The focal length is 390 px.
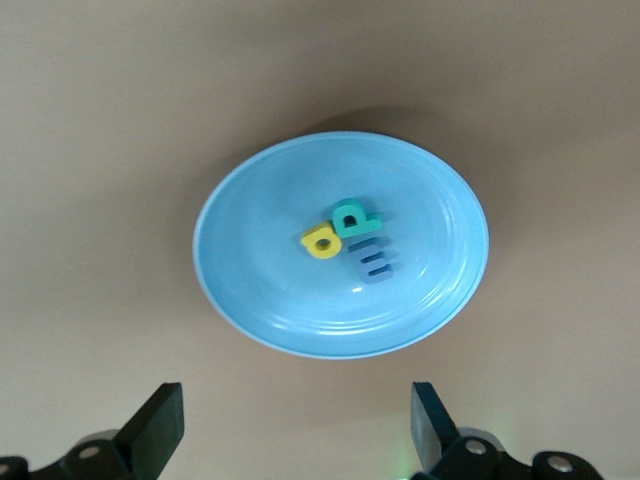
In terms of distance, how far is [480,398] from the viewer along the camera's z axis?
402 millimetres

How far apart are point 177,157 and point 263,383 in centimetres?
24.2

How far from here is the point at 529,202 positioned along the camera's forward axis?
0.260 m

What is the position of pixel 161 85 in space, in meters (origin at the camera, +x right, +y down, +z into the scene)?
(-0.090, -0.088, 0.214)

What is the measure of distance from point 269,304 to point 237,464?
0.303m

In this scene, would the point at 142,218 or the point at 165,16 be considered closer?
the point at 165,16

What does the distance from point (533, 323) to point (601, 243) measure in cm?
8.9

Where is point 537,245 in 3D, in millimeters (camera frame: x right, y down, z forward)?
(157, 1, 282)

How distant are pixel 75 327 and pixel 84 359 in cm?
4.5

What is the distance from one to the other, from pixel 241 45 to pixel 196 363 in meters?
0.282

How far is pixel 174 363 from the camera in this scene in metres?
0.365

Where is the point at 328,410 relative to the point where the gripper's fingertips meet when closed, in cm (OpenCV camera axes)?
(1.6, 11.7, 25.1)

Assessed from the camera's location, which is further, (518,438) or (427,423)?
(518,438)

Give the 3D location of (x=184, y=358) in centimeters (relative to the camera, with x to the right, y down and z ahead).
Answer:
(-12.9, 10.7, 36.1)

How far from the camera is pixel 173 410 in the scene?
14.1 centimetres

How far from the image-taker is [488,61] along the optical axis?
207mm

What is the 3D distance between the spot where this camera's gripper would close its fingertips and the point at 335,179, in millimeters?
131

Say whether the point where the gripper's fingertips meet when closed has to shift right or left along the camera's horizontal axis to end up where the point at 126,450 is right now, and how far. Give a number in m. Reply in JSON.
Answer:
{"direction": "left", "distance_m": 0.047}

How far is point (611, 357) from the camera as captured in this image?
0.362m

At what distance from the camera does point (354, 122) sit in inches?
8.92

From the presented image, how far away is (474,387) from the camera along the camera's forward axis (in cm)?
38.9

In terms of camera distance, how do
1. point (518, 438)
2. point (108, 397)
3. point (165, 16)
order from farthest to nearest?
point (518, 438) → point (108, 397) → point (165, 16)

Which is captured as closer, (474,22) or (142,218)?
(474,22)

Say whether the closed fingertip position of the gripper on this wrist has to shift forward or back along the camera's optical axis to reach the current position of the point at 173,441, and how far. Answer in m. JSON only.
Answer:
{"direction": "back", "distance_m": 0.023}

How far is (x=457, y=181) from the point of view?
0.221m

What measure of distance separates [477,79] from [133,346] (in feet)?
1.133

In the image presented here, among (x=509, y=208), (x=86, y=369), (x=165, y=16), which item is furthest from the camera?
(x=86, y=369)
